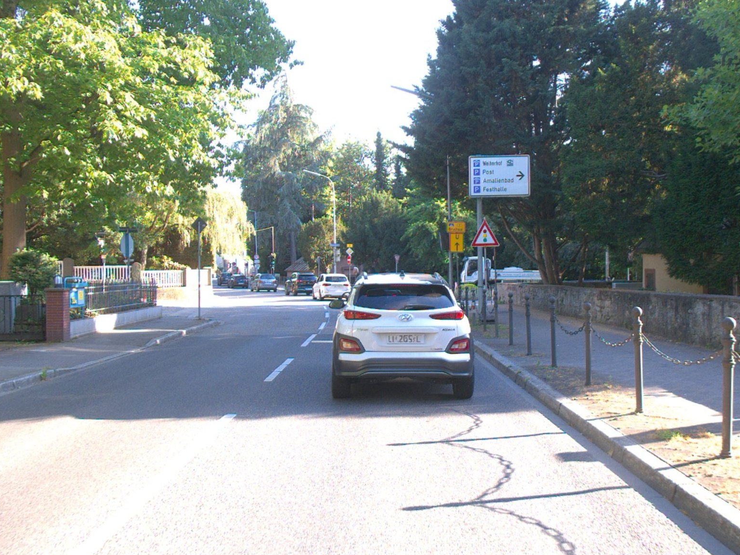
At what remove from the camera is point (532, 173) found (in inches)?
1130

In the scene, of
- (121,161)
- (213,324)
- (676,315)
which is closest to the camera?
(676,315)

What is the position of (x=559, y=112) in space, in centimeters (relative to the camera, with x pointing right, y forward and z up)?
(677, 2738, 562)

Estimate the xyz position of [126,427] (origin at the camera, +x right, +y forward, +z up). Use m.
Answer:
(-2.53, 8.13, -1.49)

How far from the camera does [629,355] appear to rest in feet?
42.6

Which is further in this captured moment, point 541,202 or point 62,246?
point 62,246

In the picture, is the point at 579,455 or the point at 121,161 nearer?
the point at 579,455

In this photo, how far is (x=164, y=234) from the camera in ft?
160

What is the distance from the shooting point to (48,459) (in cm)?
681

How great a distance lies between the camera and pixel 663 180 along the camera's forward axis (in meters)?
21.1

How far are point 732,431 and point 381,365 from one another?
3937 mm

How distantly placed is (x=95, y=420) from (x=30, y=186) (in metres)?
16.1

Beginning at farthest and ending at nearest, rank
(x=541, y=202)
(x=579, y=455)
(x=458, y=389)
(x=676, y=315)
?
(x=541, y=202) > (x=676, y=315) > (x=458, y=389) > (x=579, y=455)

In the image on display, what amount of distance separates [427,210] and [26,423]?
60.4 metres

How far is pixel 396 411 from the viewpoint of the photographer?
8.89 meters

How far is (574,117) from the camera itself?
2328cm

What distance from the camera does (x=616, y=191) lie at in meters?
23.6

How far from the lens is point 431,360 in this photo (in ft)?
30.3

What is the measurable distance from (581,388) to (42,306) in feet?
46.5

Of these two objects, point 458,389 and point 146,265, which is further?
point 146,265

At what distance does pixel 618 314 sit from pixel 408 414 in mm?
11915

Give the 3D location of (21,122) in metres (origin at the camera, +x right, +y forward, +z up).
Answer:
(-9.47, 21.34, 4.02)

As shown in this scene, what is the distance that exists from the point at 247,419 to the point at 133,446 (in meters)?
1.50
